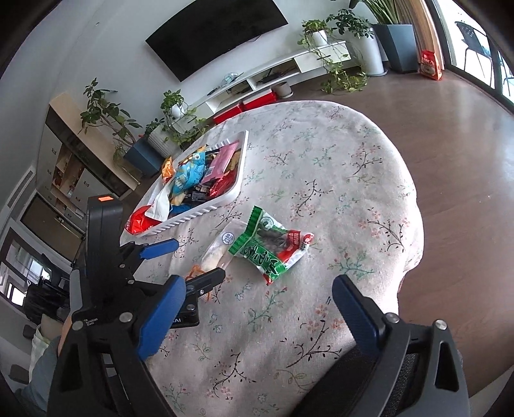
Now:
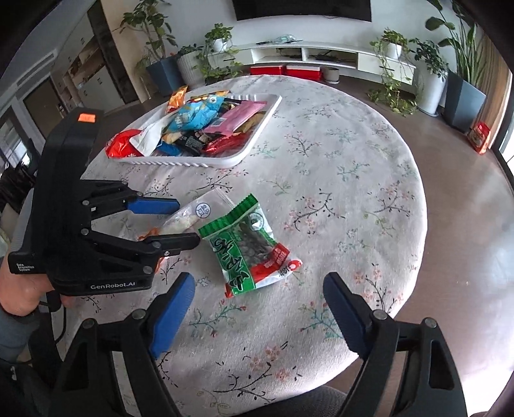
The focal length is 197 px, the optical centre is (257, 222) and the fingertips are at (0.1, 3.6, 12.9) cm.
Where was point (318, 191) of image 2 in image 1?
[305, 183]
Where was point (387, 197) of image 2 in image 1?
[358, 158]
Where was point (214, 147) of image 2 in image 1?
[215, 191]
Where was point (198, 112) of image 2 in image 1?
[190, 170]
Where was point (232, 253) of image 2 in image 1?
[259, 251]
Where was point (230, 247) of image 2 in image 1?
[256, 249]
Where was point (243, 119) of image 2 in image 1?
[226, 161]
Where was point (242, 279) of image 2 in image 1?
[273, 265]
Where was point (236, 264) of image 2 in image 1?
[264, 257]
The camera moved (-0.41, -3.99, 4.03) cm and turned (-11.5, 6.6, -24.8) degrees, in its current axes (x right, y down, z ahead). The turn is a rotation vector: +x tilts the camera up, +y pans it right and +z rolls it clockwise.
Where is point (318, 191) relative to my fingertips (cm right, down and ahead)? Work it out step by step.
In image 1: (305, 183)
Lens distortion: small
Without the rotation = (305, 183) rotated by (11.5, -6.6, 24.8) degrees = (305, 163)
Shift in y = 163 − 191 = -28 px
Pixels from centre = 163 − 222 = -59 px
Depth = (focal length × move down − pixels from centre × move ahead) / shift = (197 × (-3.99) − (-59) × 4.03) / (-28) = (-786.03 − (-237.77)) / (-28) = -548.26 / (-28) = 19.6 cm
Right of the camera ≈ 6.3 cm
Down from the camera ≈ -3.2 cm
Offset = (right, down, depth) − fingertips = (6.3, -3.2, 19.6) − (0.1, 3.6, 12.9) = (6.2, -6.8, 6.7) cm
Between the fingers? no
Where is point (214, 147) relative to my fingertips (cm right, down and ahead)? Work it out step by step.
In image 1: (215, 191)
Lens distortion: too large to triangulate
Estimated depth ≈ 23.2 cm
Right of the camera ≈ -5.4 cm
Down from the camera ≈ -9.5 cm
Offset = (right, down, depth) − fingertips = (-5.4, -9.5, 23.2) − (0.1, 3.6, 12.9) = (-5.5, -13.1, 10.3) cm
Between the fingers? no
